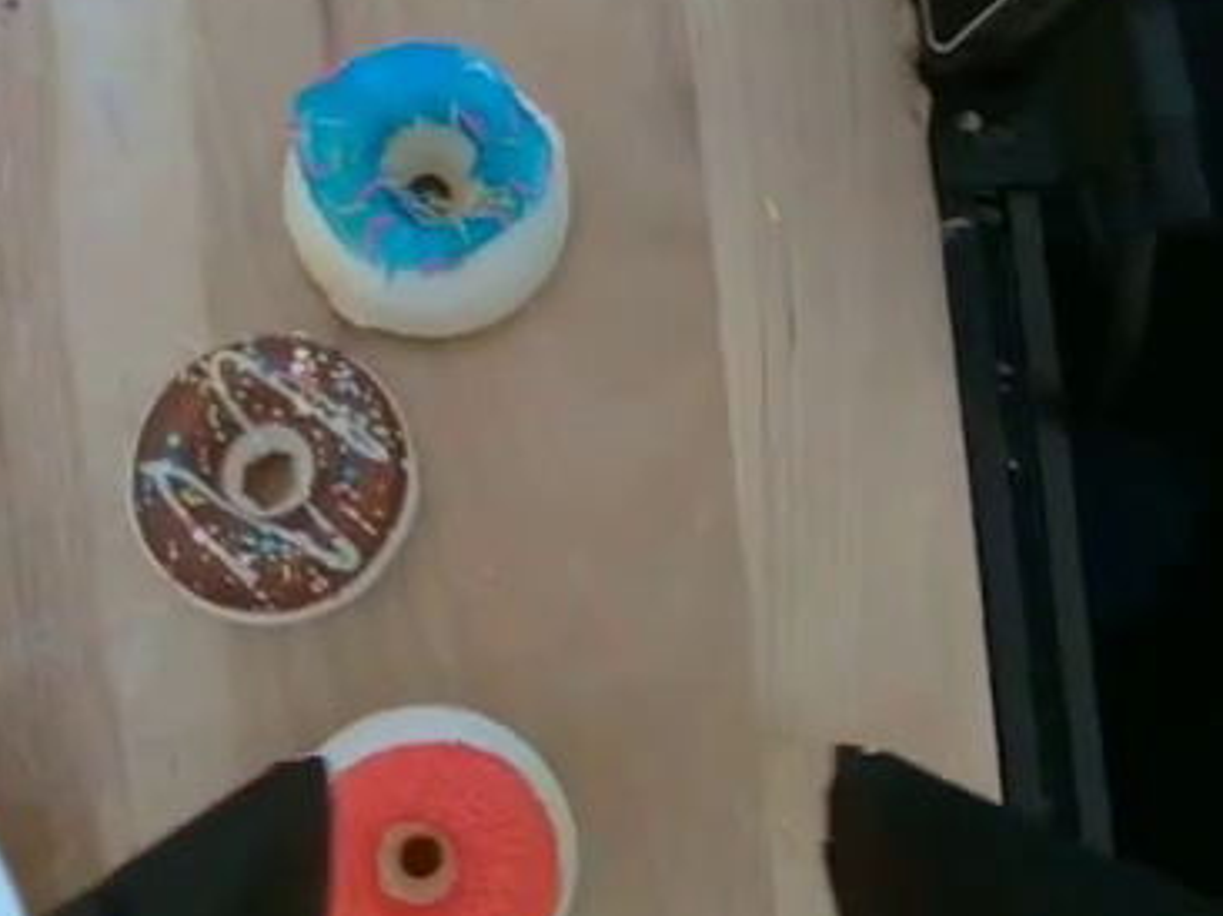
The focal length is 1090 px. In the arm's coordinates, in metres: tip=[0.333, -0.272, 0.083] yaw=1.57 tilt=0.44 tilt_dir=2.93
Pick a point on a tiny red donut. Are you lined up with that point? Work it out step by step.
Tiny red donut: pixel (439, 864)
Spot straight below the gripper: (491, 739)
Gap right in the image: about -0.009 m
Gap up in the image: about -0.020 m
Image right, in the arm's axes = (cos(yaw), sin(yaw)) = (cos(1.57), sin(1.57)) = (0.001, 1.000)
Image up, in the arm's axes = (-sin(yaw), cos(yaw)) = (-1.000, 0.001)
Move = gap right * image right + gap up * image up = -0.009 * (0.001, 1.000) + (-0.020) * (-1.000, 0.001) = (0.020, -0.009) m
Target = tip + move = (0.333, -0.272) + (0.020, -0.009) = (0.353, -0.281) m
Length of the move = sqrt(0.020^2 + (-0.009)^2) = 0.022 m
Lined up (within 0.02 m)? 0.022 >= 0.02, so no
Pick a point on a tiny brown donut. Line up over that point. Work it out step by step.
Tiny brown donut: pixel (272, 479)
Spot straight below the gripper: (491, 739)
Gap right in the image: about -0.037 m
Gap up in the image: about 0.043 m
Image right, in the arm's axes = (cos(yaw), sin(yaw)) = (cos(1.57), sin(1.57)) = (0.001, 1.000)
Image up, in the arm's axes = (-sin(yaw), cos(yaw)) = (-1.000, 0.001)
Move = gap right * image right + gap up * image up = -0.037 * (0.001, 1.000) + 0.043 * (-1.000, 0.001) = (-0.043, -0.037) m
Target = tip + move = (0.333, -0.272) + (-0.043, -0.037) = (0.290, -0.309) m
Length of the move = sqrt((-0.043)^2 + (-0.037)^2) = 0.057 m
Already lined up (within 0.02 m)? 0.057 >= 0.02, so no
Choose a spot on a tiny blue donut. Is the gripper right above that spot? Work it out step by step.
Tiny blue donut: pixel (429, 185)
Spot straight below the gripper: (491, 739)
Gap right in the image: about -0.011 m
Gap up in the image: about 0.094 m
Image right, in the arm's axes = (cos(yaw), sin(yaw)) = (cos(1.57), sin(1.57)) = (0.001, 1.000)
Image up, in the arm's axes = (-sin(yaw), cos(yaw)) = (-1.000, 0.001)
Move = gap right * image right + gap up * image up = -0.011 * (0.001, 1.000) + 0.094 * (-1.000, 0.001) = (-0.094, -0.011) m
Target = tip + move = (0.333, -0.272) + (-0.094, -0.011) = (0.239, -0.283) m
Length of the move = sqrt((-0.094)^2 + (-0.011)^2) = 0.095 m
Lined up (within 0.02 m)? 0.095 >= 0.02, so no
